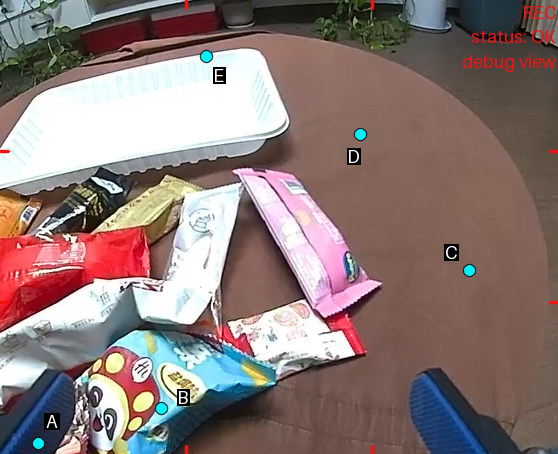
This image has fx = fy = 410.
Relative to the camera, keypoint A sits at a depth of 73 millimetres.
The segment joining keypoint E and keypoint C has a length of 375 millimetres.
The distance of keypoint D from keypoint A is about 350 millimetres.
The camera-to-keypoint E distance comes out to 455 millimetres.
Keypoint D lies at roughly 367 millimetres from the camera.
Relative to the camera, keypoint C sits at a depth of 249 millimetres.
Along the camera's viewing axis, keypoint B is 156 millimetres out.
